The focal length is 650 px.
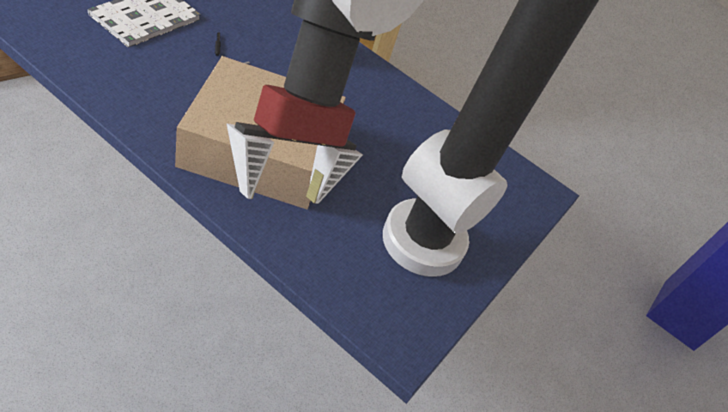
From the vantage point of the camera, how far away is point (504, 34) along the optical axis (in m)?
0.772

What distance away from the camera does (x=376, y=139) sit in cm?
119.3

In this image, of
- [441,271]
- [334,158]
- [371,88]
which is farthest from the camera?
[371,88]

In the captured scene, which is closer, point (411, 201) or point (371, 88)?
point (411, 201)

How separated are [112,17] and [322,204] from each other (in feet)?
1.828

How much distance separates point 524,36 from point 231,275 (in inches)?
46.09

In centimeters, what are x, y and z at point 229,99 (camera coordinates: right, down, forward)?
(-21.5, -16.9, 103.6)

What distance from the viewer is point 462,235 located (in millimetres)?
1041

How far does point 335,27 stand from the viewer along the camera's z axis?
21.98 inches

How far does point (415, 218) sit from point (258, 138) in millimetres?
445

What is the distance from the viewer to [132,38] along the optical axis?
119.1 centimetres

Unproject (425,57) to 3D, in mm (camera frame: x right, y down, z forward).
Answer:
(245, -591, 2586)

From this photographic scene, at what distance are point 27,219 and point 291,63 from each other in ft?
4.442

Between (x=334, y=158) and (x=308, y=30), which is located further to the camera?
(x=334, y=158)

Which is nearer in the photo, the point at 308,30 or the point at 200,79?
the point at 308,30

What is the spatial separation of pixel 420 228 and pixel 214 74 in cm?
42.4

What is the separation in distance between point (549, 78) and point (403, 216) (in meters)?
0.343

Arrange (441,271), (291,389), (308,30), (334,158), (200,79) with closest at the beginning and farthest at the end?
(308,30) → (334,158) → (441,271) → (200,79) → (291,389)

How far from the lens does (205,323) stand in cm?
160.7

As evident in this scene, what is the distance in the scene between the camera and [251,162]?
592 mm

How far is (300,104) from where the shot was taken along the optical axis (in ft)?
1.914

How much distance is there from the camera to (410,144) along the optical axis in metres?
1.207

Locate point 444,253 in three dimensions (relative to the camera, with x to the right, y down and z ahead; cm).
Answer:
(12.5, 7.4, 100.7)
